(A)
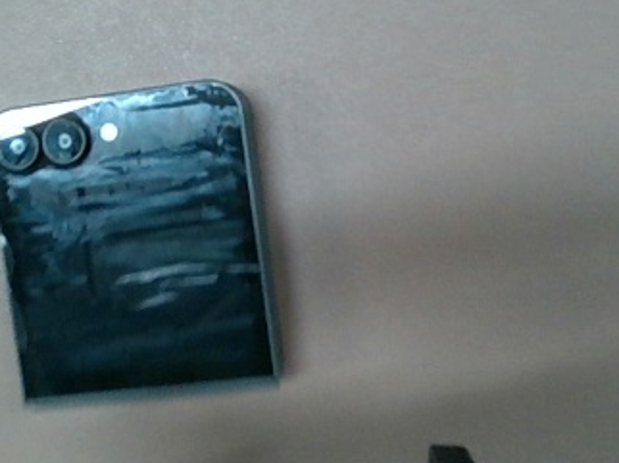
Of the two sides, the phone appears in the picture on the left.
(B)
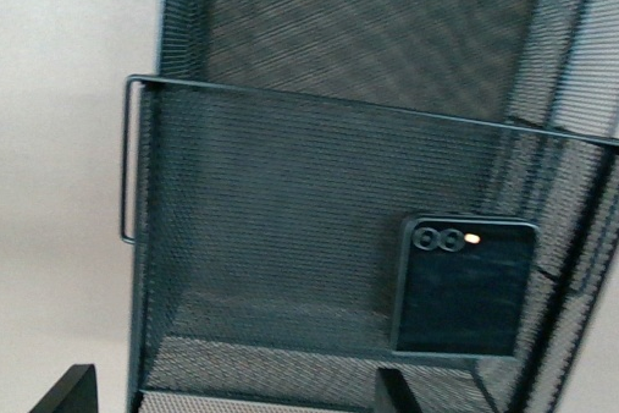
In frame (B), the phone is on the right.
